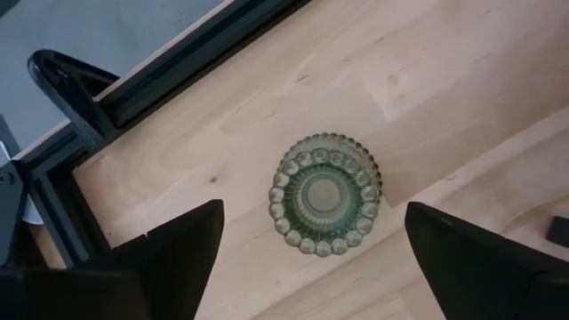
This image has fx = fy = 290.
For alignment with the black frame rail seen at (69,80), how should the TCP move sideways and vertically in the tool frame?
[A] 160 mm to the right, 42 mm down [B] 160 mm to the left, 42 mm down [C] 160 mm to the right, 42 mm up [D] 160 mm to the left, 42 mm up
[D]
Looking down the gripper's axis, how far ahead of the tips is the black frame rail seen at (69,80)?
[A] 106 mm [B] 23 mm [C] 49 mm [D] 230 mm
[A]
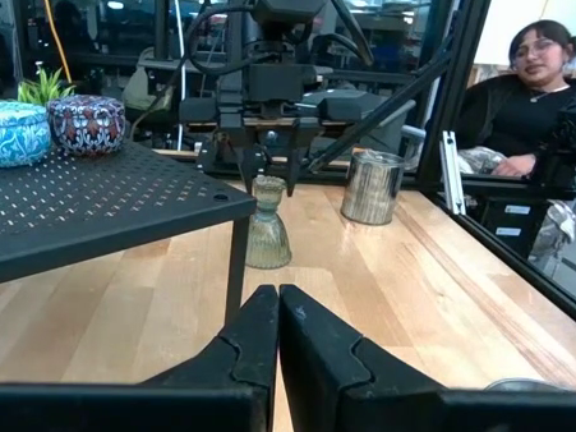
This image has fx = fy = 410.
For alignment with the purple patterned holder seen at (86,116), how should the TCP move sideways and vertically in the tool frame?
[A] 127 mm to the left, 29 mm down [B] 127 mm to the right, 29 mm up [C] 127 mm to the right, 29 mm down [D] 127 mm to the left, 29 mm up
[D]
Looking down the gripper's axis, how far ahead of the tips is the purple patterned holder seen at (86,116)?
[A] 330 mm [B] 233 mm
[B]
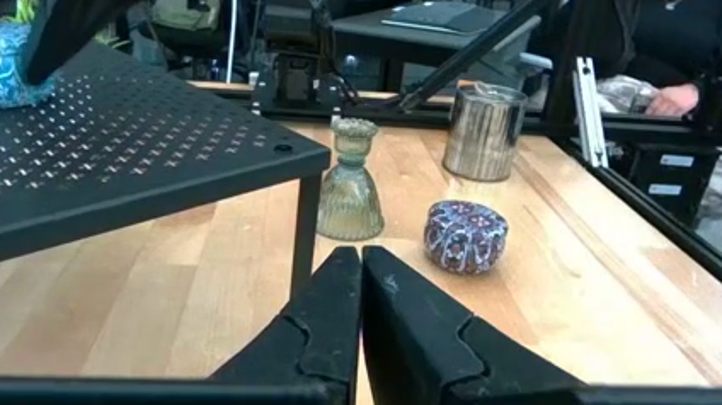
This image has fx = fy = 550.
Looking down the gripper's axis, how far ahead of the tips is the purple patterned holder seen at (467,227)?
[A] 281 mm [B] 142 mm
[A]
